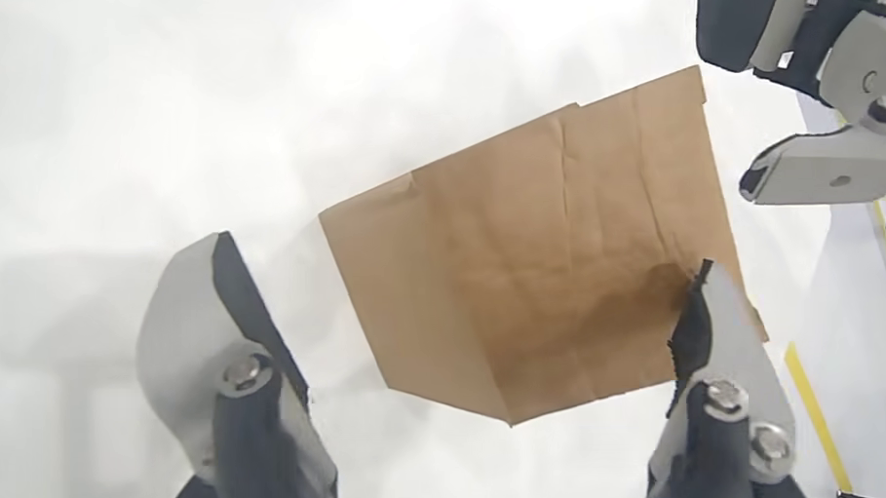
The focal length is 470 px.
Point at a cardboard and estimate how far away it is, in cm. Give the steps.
Position in the image: (517, 278)
Edge pixels: (506, 133), (590, 400)
Apparent span = √((590 - 506)² + (400 - 133)²) = 280 px
Physical span ≈ 7.8 cm
Depth = focal length · physical span / apparent span = 470 · 7.8 / 280 = 13.1 cm
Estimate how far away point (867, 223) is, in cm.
259.2
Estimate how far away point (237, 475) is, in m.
0.065
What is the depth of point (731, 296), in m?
0.105
